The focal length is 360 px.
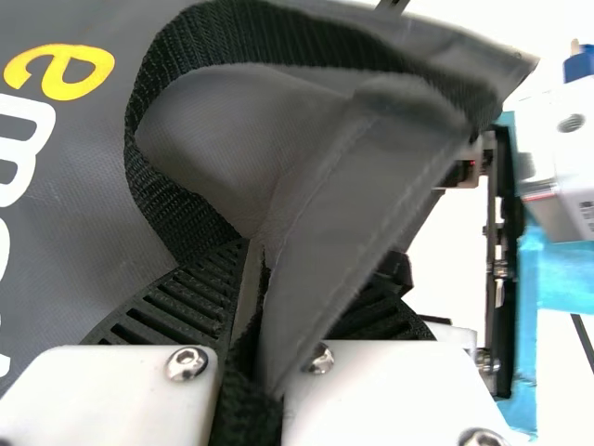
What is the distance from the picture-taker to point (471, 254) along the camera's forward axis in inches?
16.41

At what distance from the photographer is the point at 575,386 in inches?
15.84

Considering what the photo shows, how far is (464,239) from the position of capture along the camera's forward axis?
42.1 centimetres

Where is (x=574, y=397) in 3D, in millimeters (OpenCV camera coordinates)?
(306, 199, 397)

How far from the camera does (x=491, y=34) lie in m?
0.547

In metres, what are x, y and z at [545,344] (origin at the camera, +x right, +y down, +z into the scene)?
(0.280, 0.143, 0.404)

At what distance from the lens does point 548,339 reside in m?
0.406

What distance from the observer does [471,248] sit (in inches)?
16.50

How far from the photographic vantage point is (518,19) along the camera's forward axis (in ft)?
1.895

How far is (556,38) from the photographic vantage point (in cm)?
59.3

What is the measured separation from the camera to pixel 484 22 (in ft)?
1.805
